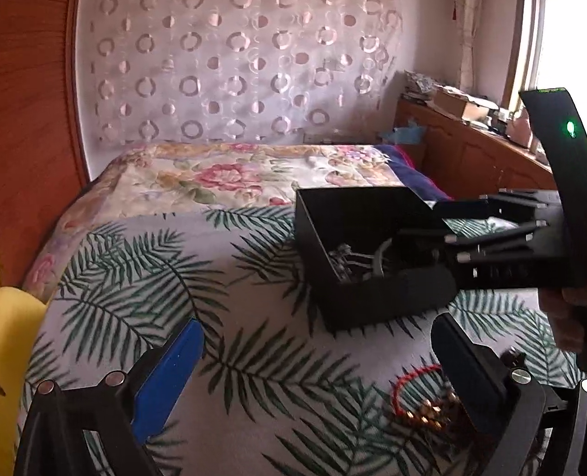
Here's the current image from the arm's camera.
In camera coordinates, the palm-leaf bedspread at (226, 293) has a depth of twenty-three centimetres.
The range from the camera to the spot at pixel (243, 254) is twenty-eight centimetres.
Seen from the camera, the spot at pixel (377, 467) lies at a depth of twelve centimetres.
